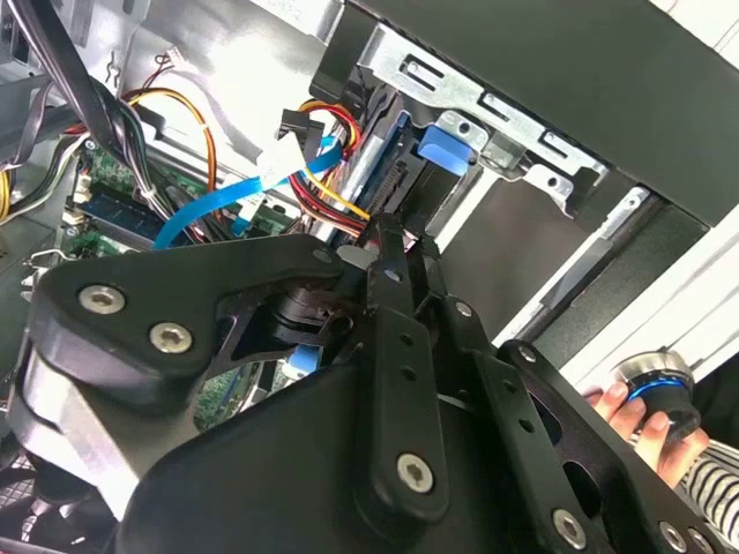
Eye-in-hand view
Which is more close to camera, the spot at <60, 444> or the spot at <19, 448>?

the spot at <60, 444>

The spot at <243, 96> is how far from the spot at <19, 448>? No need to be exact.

about 31 centimeters

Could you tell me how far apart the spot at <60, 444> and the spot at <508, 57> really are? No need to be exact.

about 13 centimeters

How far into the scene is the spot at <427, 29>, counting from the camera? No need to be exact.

about 12 centimeters

